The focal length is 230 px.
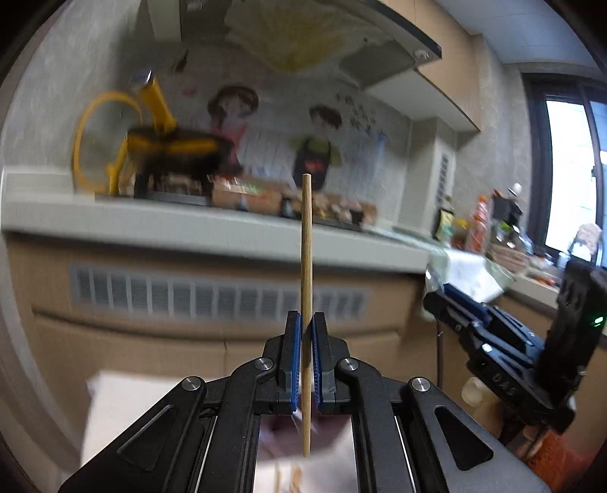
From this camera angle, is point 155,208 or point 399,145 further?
point 399,145

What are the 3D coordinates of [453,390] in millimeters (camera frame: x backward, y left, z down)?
(-664, -586, 524)

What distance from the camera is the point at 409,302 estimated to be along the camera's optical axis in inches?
21.49

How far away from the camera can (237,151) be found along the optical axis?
0.799m

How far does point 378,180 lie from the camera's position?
107.3 centimetres

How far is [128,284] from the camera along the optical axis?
28.7 centimetres

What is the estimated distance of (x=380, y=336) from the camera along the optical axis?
541 mm

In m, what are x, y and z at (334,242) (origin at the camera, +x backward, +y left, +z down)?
(-0.382, -0.049, -0.022)

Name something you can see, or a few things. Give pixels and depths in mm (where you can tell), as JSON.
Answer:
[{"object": "range hood", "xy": [323, 38]}, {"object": "vent grille", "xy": [213, 292], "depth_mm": 348}, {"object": "grey kitchen counter", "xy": [190, 228], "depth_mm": 287}, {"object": "thin wooden chopstick", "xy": [306, 243]}]

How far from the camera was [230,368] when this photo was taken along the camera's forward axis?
39.6 centimetres

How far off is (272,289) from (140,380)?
324 mm

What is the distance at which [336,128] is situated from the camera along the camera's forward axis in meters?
0.919

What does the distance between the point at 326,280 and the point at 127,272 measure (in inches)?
13.55

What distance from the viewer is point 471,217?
0.859 metres

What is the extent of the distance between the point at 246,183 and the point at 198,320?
2.077ft

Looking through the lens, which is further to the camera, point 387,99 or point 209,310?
point 387,99

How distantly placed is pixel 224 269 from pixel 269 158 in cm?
64.9
